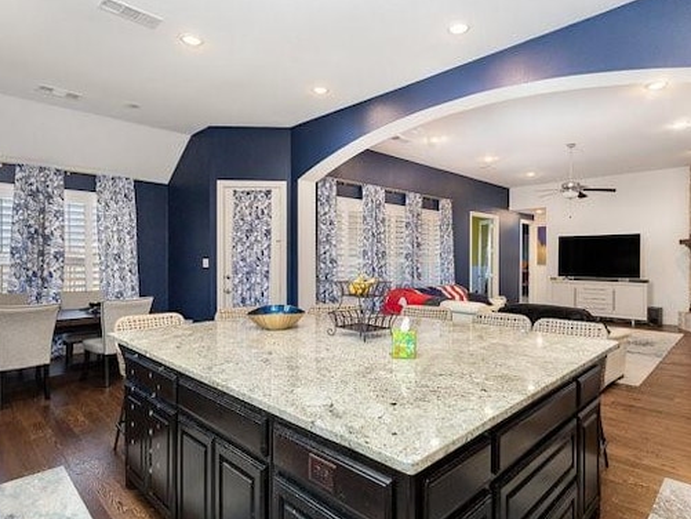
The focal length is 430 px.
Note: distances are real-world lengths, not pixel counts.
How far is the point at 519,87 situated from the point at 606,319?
23.3 ft

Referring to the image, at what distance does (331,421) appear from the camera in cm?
124

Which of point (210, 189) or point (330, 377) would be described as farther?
point (210, 189)

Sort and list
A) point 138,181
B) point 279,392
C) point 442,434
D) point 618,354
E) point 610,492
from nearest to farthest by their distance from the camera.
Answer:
point 442,434, point 279,392, point 610,492, point 618,354, point 138,181

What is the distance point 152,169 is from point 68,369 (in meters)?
2.94

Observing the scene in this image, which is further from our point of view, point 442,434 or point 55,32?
point 55,32

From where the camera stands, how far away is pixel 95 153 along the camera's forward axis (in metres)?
5.94

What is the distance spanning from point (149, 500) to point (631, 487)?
108 inches

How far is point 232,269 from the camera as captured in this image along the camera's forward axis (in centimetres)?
576

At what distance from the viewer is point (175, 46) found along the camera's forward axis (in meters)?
3.60

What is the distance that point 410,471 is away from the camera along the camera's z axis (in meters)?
0.99

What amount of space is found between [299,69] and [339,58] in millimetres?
443

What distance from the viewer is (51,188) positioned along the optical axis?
589 centimetres

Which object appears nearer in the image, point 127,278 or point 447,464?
point 447,464

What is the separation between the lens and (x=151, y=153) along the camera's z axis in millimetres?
6283

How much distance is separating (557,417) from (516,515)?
45cm

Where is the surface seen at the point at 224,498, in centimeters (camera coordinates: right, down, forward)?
(-47, 94, 171)

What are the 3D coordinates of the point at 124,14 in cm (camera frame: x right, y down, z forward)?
(-153, -171, 314)

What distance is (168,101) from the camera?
4885mm

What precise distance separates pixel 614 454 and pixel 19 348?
5.07 meters

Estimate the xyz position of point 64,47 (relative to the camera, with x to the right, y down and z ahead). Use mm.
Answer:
(-2265, -1713, 3674)

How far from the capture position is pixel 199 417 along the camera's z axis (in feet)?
6.13

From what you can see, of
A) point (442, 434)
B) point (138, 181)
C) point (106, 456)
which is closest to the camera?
point (442, 434)
